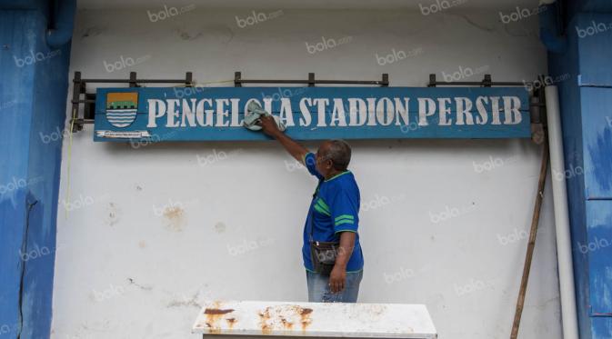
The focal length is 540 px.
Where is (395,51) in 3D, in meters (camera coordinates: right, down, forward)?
(0.58, -0.77, 3.53)

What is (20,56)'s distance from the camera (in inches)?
121

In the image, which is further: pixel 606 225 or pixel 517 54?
pixel 517 54

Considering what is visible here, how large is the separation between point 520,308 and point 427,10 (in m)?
1.96

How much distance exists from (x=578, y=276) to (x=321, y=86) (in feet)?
6.25

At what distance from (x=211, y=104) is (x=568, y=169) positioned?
2211 millimetres

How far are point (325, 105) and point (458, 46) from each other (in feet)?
3.25

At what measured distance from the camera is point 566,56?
10.7ft

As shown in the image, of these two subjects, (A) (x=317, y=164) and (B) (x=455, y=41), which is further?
(B) (x=455, y=41)

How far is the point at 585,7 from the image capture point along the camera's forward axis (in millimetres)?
3100

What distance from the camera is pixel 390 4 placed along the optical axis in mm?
3502

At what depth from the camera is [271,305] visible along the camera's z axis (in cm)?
210

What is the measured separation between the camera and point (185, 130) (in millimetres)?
3330

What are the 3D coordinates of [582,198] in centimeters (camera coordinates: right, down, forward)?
(157, 16, 306)

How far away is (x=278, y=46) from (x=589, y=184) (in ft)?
6.70

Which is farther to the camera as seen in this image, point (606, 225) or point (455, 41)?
point (455, 41)

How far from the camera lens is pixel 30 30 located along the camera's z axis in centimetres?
311

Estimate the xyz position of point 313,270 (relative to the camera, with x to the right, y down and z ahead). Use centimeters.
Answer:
(4, 54, 289)

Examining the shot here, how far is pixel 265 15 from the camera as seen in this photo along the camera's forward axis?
356 cm

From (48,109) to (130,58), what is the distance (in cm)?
61

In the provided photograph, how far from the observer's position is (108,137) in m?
3.30
